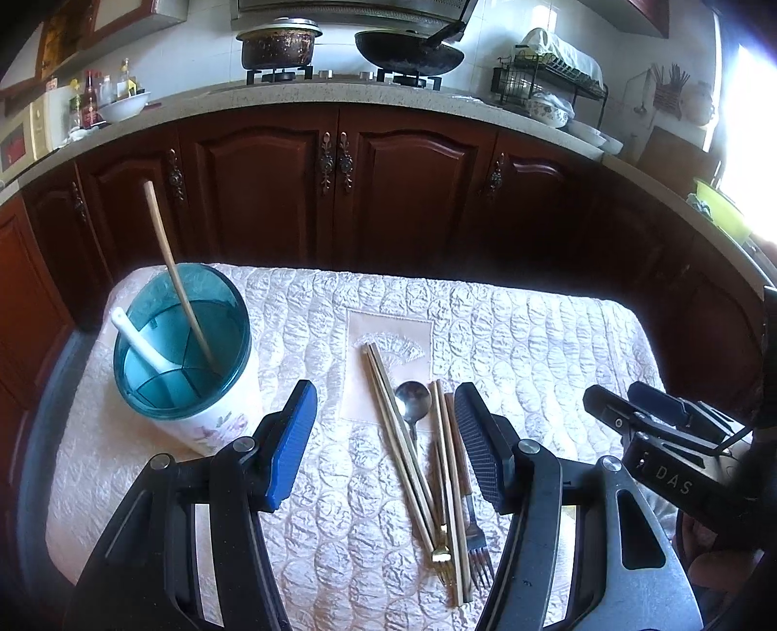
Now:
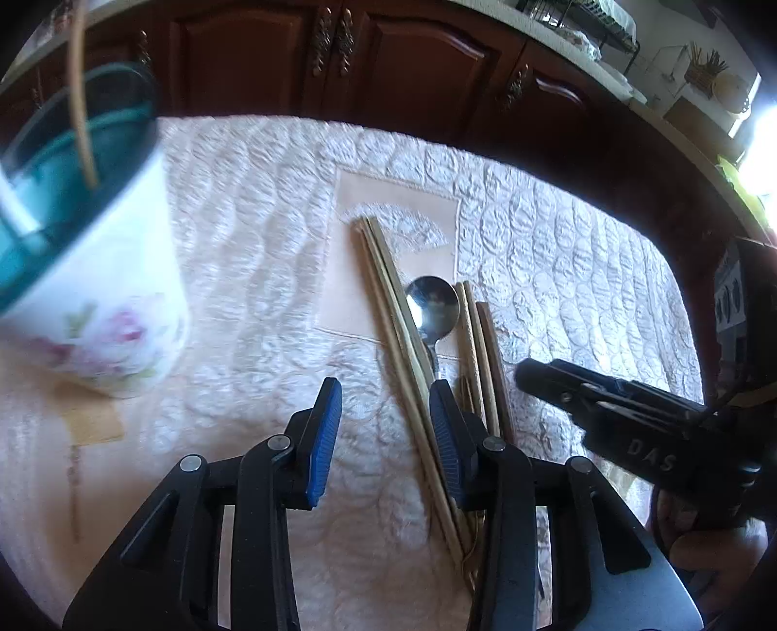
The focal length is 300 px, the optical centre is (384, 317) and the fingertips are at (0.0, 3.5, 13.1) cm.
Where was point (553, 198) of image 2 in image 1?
[508, 301]
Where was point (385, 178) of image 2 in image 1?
[380, 314]
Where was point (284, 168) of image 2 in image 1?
[312, 312]
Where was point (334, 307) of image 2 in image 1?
[351, 404]
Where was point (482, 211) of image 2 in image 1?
[449, 327]
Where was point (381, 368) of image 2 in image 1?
[380, 439]
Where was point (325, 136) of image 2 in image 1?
[336, 287]
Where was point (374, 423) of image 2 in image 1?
[376, 470]
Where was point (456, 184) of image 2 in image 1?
[429, 310]
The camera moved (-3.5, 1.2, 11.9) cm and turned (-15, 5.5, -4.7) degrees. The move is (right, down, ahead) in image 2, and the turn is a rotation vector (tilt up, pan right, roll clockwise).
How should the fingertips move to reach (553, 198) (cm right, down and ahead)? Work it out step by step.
In image 1: (508, 301)
Lens distortion: too large to triangulate
Depth by eye ≈ 24.3 cm
Right of the camera ≈ 16.6 cm
Down from the camera ≈ -11.7 cm
Offset = (right, down, depth) − fingertips = (16.6, -11.7, 24.3) − (0.0, 3.5, 13.1) = (16.6, -15.2, 11.2) cm
Would the fingertips close on that exact spot? no
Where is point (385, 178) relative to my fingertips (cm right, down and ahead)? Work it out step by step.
In image 1: (380, 314)
Lens distortion: too large to triangulate
Depth by eye ≈ 21.2 cm
Right of the camera ≈ 0.1 cm
Down from the camera ≈ -10.7 cm
Offset = (right, down, depth) − fingertips = (0.1, -10.7, 21.2) − (0.0, 3.5, 13.1) = (0.1, -14.2, 8.1) cm
Would the fingertips close on that exact spot? no
